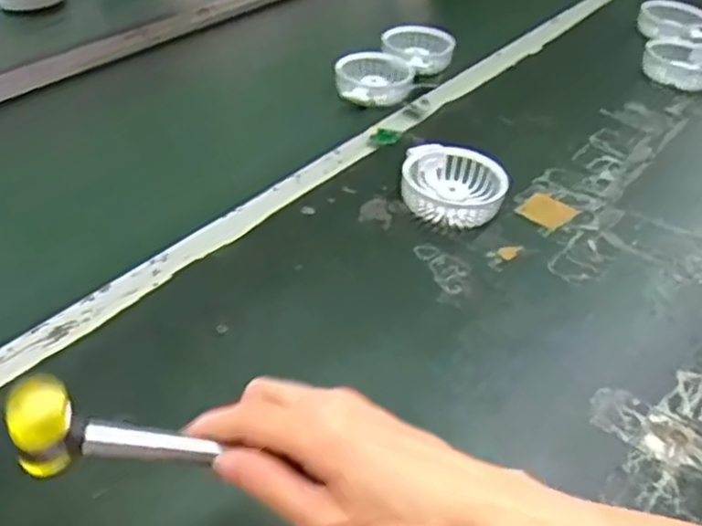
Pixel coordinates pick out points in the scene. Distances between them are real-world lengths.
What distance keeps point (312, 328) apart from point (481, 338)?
122 millimetres

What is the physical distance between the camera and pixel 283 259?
57.1 centimetres

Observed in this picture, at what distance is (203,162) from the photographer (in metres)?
1.355

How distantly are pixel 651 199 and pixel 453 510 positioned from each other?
0.479 metres

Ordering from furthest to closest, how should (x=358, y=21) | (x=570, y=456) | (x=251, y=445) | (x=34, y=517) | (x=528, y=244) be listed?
(x=358, y=21), (x=528, y=244), (x=570, y=456), (x=34, y=517), (x=251, y=445)

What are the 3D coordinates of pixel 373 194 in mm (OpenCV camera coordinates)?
(20, -62, 659)

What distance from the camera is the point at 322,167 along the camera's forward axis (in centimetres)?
69.8

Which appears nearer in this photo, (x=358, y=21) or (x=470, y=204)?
(x=470, y=204)

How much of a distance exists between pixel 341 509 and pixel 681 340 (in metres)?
0.352

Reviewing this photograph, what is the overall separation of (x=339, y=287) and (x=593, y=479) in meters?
0.223

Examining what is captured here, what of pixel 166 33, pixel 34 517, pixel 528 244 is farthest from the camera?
pixel 166 33

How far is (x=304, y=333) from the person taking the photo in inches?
20.03

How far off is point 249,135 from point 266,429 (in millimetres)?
1107

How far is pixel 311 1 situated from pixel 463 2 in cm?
31.9

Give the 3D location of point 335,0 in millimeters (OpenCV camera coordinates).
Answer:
(-30, -499, 1371)

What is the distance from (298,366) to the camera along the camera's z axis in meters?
0.478

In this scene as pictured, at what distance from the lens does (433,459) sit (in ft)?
1.039

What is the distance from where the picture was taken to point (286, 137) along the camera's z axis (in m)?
1.407

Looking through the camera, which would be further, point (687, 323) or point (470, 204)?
point (470, 204)

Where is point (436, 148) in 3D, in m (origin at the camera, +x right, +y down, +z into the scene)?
(0.079, -0.106, 0.667)

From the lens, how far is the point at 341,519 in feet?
0.989

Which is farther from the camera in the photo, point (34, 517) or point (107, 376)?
point (107, 376)

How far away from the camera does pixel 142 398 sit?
0.449 meters
